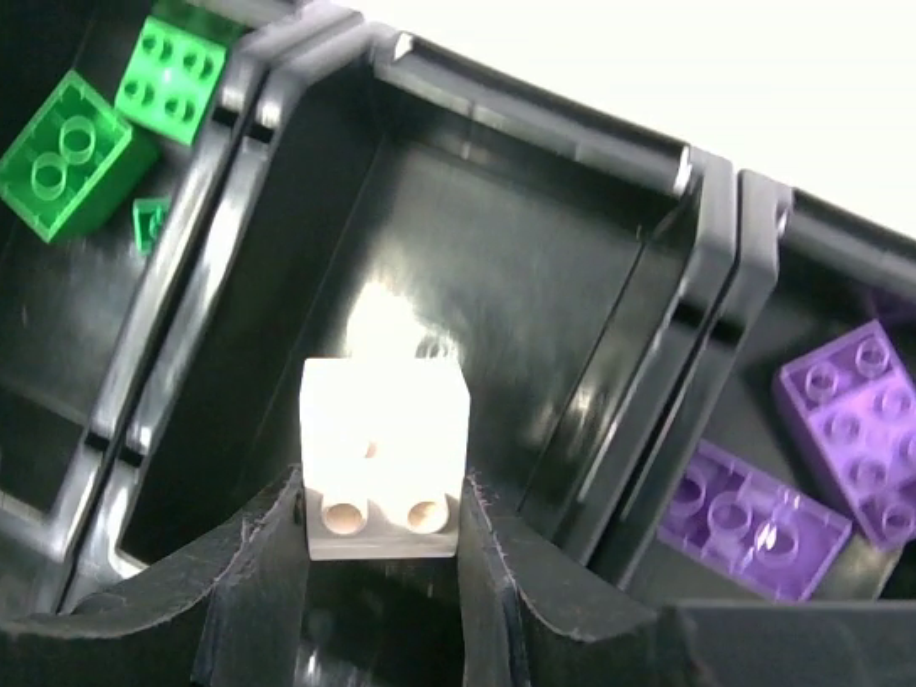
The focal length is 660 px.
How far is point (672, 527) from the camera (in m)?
0.206
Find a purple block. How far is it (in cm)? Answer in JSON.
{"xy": [748, 526], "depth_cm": 20.3}
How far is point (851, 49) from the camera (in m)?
0.210
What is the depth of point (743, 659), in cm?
3.2
